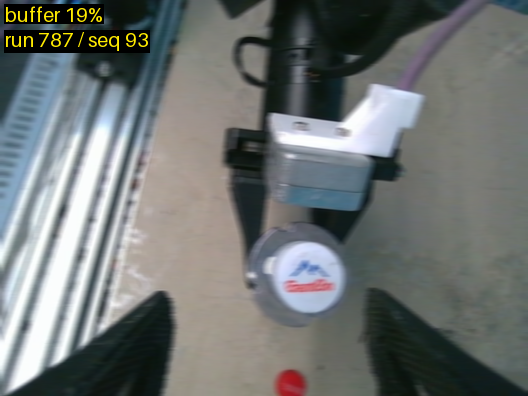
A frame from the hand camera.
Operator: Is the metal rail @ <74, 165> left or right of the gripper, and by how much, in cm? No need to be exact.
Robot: left: 21
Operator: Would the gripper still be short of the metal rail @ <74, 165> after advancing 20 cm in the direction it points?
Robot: Yes
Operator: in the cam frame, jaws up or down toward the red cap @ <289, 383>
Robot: down
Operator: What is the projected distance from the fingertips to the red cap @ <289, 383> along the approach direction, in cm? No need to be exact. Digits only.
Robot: 14
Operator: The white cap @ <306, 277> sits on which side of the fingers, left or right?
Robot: right
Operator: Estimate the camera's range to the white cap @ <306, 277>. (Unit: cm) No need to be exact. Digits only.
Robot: 14
